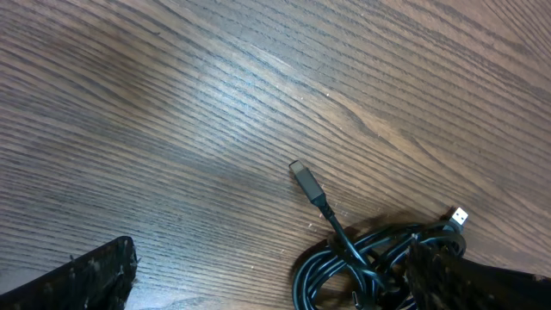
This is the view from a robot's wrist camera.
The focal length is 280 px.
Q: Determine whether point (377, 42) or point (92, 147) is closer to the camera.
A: point (92, 147)
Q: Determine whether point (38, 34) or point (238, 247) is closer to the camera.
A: point (38, 34)
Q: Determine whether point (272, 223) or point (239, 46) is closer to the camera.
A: point (239, 46)
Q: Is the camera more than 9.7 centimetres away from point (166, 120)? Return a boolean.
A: true
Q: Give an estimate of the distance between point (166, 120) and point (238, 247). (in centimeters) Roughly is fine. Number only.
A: 10
